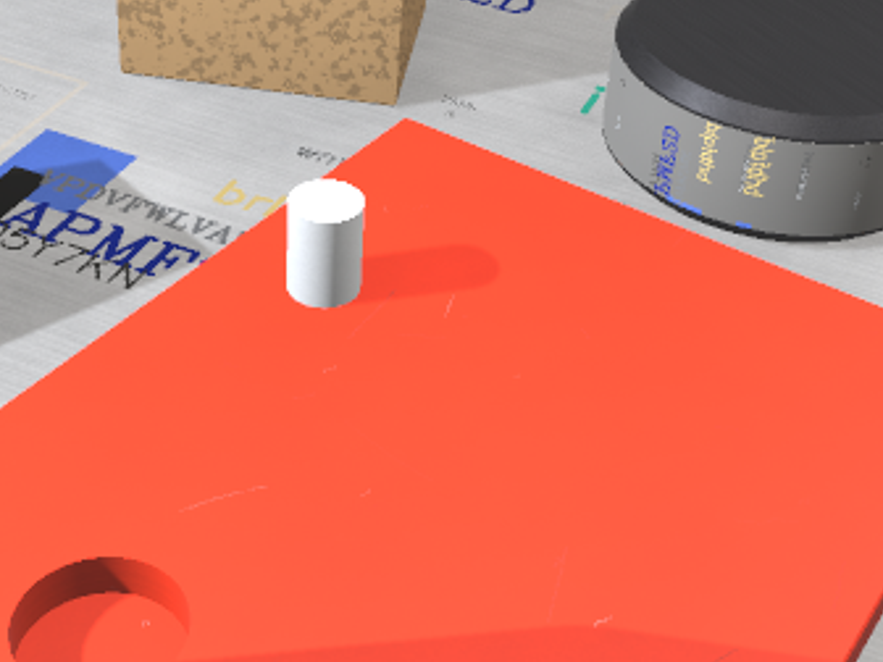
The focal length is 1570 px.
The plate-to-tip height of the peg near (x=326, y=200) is 2.1 cm.
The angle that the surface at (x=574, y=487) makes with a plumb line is 90 degrees.
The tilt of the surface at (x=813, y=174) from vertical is 0 degrees.
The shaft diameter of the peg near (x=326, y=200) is 1.6 cm.
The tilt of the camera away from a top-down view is 51 degrees.
